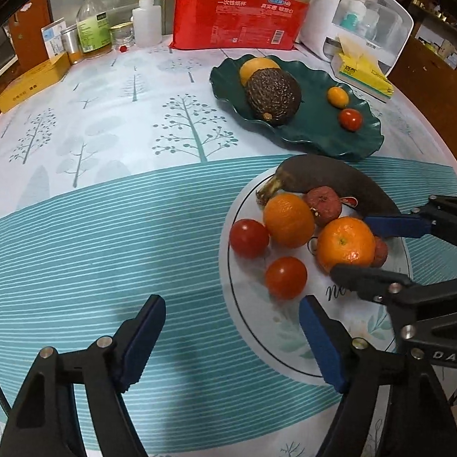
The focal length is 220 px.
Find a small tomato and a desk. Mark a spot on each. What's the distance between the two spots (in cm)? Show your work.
Small tomato: at (285, 277), depth ≈ 13.5 cm
Desk: at (88, 232), depth ≈ 15.3 cm
Difference in the image plane ≈ 15.4 cm
Depth difference = 15.3 - 13.5 = 1.8 cm
Straight-line distance = √(difference in the image plane² + depth difference²) = √(15.4² + 1.8²) = 15.5 cm
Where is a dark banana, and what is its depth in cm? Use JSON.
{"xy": [334, 178], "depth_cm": 16.6}
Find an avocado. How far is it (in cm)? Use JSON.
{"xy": [272, 95], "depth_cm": 17.3}
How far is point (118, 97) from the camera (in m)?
0.222
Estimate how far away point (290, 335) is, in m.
0.142
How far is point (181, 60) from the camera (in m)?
0.276
